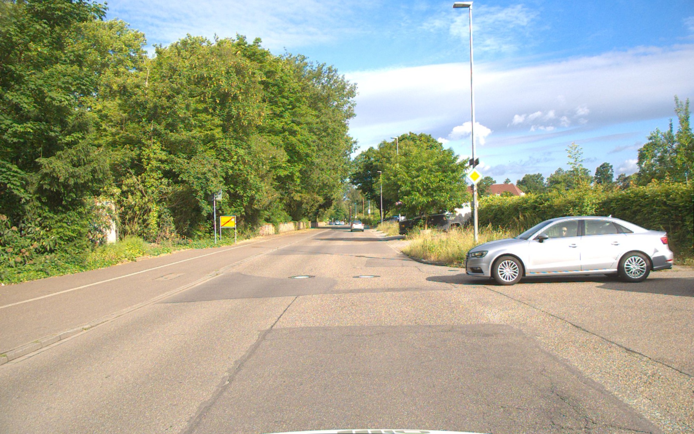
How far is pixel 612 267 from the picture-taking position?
40.6 ft

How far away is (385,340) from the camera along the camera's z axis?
272 inches

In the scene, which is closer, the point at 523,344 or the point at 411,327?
the point at 523,344

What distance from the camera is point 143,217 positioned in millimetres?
33921

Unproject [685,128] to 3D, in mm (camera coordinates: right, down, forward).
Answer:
(14327, -3480, 25148)

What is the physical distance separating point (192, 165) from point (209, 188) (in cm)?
176

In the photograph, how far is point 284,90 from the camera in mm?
56621

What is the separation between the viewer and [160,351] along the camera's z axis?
6.98m

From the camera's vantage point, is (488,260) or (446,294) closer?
(446,294)

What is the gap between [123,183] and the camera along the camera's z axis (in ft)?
113

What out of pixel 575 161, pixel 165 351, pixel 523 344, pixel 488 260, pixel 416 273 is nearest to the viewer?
pixel 523 344

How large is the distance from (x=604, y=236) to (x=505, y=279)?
2.23 m

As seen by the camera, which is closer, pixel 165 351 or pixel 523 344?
pixel 523 344

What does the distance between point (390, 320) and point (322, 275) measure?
28.7ft

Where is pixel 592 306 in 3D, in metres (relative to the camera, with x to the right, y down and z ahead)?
(3.67, 1.35, 8.92)

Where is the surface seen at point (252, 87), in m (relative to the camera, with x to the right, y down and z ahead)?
(-7.04, -8.38, 40.84)

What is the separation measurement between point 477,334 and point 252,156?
111ft

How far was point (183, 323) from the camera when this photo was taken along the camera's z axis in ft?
29.1

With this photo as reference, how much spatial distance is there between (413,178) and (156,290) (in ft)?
87.2

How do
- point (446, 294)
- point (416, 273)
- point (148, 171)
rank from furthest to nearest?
point (148, 171) > point (416, 273) > point (446, 294)

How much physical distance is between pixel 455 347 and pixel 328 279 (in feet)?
30.1

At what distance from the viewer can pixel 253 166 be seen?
39.2m

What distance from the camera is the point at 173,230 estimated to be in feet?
105
